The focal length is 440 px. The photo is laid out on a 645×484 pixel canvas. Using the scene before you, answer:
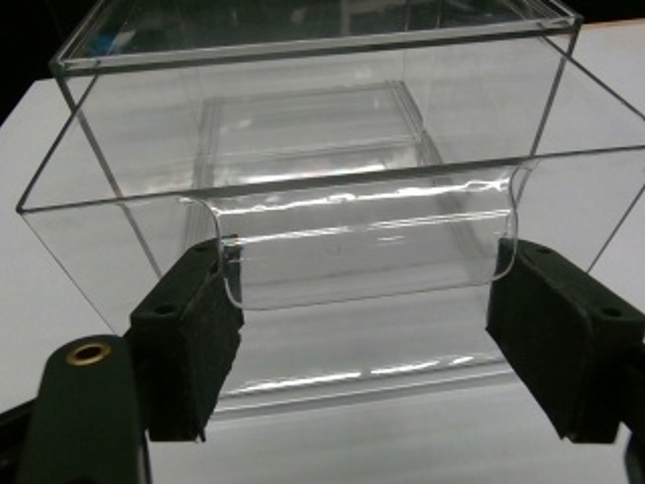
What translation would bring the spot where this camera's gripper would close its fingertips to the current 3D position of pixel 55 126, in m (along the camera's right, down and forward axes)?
(-0.208, -0.093, 0.209)

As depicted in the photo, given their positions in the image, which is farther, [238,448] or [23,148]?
[23,148]

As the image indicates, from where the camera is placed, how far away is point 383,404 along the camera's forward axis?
0.17 meters

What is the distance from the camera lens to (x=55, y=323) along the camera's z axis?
20.2 centimetres

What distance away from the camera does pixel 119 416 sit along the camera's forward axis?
0.06m

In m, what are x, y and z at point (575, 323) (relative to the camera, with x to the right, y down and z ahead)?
(0.043, 0.014, 0.073)

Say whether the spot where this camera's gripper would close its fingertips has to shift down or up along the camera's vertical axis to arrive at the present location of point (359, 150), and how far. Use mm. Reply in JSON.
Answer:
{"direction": "up", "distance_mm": 63}

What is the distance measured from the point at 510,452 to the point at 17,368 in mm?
204

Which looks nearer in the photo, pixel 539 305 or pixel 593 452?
pixel 539 305

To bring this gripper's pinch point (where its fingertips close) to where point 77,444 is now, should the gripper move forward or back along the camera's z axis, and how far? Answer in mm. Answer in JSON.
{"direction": "back", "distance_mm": 62}

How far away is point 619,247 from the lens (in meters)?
0.22

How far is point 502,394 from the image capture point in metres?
0.17

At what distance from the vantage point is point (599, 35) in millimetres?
391

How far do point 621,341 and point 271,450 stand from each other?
5.11 inches

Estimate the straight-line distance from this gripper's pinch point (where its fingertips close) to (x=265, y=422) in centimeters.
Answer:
8.9

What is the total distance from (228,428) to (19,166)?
0.777ft

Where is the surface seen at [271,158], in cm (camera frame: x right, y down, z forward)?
(-3.1, -5.0, 26.3)

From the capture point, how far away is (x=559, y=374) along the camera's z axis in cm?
7.8

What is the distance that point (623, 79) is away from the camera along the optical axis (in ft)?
1.10

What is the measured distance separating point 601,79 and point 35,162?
41.7 centimetres

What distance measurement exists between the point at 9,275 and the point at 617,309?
0.26m

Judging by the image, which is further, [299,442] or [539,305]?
[299,442]

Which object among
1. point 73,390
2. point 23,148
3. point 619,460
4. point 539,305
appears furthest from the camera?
point 23,148

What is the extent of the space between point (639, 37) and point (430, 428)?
0.41 meters

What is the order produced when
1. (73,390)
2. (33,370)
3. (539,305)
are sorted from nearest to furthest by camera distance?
(73,390)
(539,305)
(33,370)

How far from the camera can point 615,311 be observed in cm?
7.1

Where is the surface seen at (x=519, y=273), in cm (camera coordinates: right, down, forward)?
(4.0, 0.6, 9.0)
